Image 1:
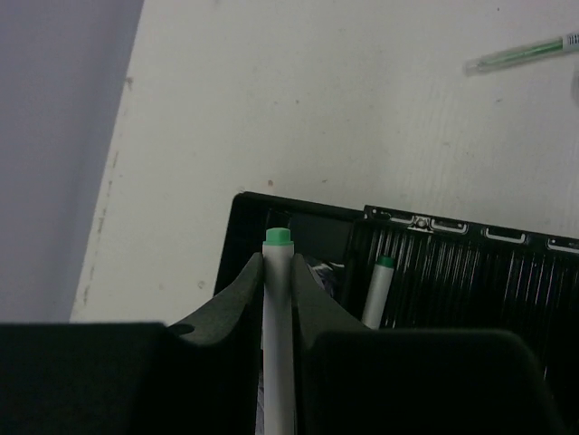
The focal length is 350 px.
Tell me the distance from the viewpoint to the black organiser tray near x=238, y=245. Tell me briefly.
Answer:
9.6 in, roughly.
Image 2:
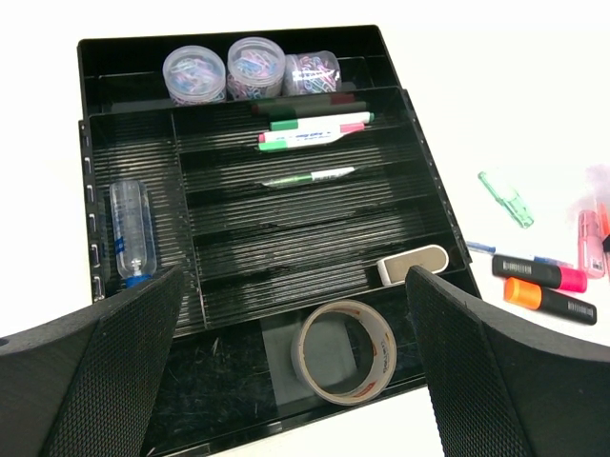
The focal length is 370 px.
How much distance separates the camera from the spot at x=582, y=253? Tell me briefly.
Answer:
Depth: 17.0 in.
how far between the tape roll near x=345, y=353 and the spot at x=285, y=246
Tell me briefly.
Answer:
Roughly 4.7 in in a straight line.
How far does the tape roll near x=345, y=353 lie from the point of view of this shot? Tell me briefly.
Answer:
It's roughly 13.9 in from the lens.
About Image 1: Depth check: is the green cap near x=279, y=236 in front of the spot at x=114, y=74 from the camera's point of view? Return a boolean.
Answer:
True
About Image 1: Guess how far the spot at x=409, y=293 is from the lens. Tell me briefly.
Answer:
I'd estimate 8.9 in.
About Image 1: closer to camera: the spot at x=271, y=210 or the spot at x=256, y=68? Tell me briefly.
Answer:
The spot at x=271, y=210 is nearer the lens.
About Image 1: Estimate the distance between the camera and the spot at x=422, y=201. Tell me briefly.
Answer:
Looks like 9.5 in.
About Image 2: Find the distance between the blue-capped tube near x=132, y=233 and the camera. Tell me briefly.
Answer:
Roughly 12.8 in.
